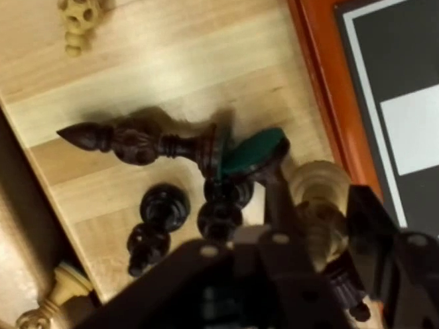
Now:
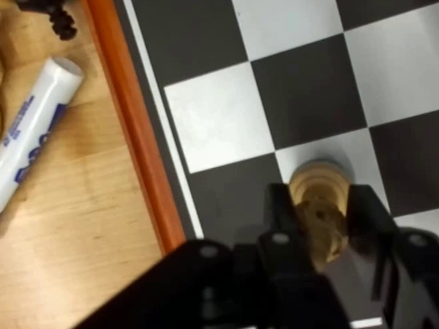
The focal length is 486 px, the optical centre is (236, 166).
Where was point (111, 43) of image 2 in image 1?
hidden
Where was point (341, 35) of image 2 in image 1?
out of view
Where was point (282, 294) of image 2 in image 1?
on the gripper
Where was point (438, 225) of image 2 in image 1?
out of view
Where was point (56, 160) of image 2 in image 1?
out of view
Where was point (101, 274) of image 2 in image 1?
out of view
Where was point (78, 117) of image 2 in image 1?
out of view
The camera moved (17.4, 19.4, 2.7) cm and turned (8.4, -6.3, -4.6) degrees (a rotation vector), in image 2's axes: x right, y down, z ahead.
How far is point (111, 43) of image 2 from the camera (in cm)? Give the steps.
In image 1: hidden, so can't triangulate
Depth ≈ 22.8 cm
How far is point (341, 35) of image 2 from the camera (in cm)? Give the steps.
In image 1: out of view, so can't triangulate
Depth ≈ 20.1 cm
